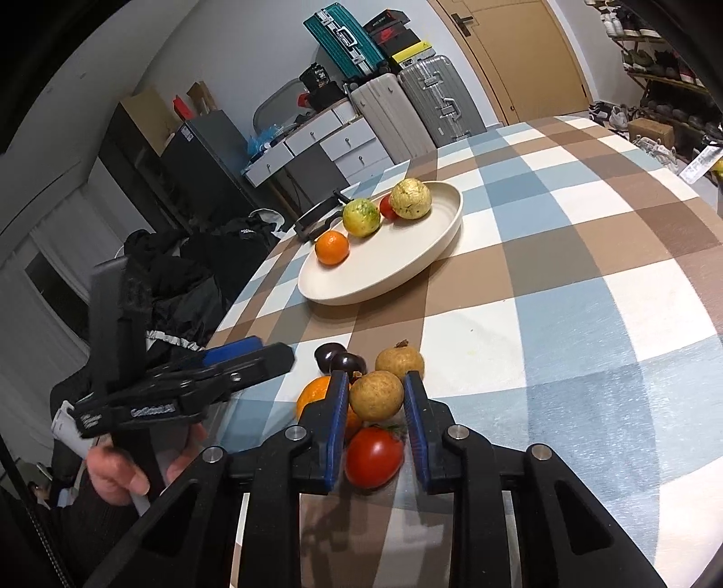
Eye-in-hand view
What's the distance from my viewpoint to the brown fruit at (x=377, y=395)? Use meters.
Approximately 0.107 meters
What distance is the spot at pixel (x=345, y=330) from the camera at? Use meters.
Approximately 0.234 meters
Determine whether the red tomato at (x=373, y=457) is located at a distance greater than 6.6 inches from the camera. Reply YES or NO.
NO
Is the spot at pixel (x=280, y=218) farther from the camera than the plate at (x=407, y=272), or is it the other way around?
The spot at pixel (x=280, y=218)
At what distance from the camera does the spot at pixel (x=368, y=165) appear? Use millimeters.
Approximately 1728 millimeters
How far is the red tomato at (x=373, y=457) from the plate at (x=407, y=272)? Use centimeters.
Approximately 13.7 centimeters
